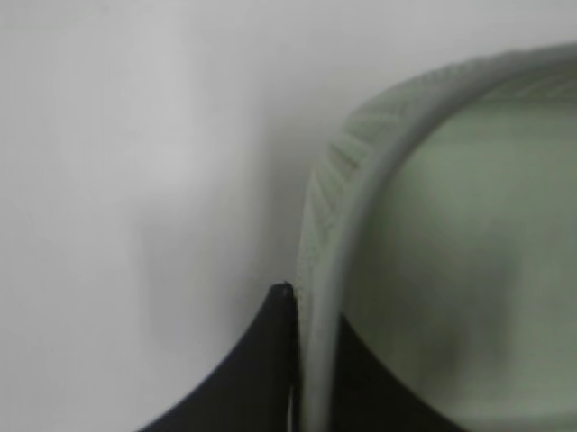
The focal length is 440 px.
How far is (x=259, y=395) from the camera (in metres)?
0.070

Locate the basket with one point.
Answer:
(361, 180)

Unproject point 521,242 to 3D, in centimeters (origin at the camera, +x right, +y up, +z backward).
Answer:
(9.3, -1.6, -18.0)

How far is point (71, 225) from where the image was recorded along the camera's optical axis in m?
0.192

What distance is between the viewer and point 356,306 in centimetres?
17.6

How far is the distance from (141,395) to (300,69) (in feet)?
0.549

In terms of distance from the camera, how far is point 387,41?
0.185m

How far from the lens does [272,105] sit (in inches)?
7.37

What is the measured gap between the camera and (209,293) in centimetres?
20.3

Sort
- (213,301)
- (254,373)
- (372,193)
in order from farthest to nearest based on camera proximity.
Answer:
(213,301)
(372,193)
(254,373)

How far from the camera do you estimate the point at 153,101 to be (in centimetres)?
18.3

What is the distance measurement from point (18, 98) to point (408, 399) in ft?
0.599

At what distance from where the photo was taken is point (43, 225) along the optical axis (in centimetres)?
19.1

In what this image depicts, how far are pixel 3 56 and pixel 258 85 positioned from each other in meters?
0.100

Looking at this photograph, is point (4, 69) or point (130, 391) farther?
point (130, 391)

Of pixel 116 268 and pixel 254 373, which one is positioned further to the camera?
pixel 116 268

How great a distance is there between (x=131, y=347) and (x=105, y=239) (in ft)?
0.173

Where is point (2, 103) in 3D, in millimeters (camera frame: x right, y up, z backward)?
(-115, 40, -178)
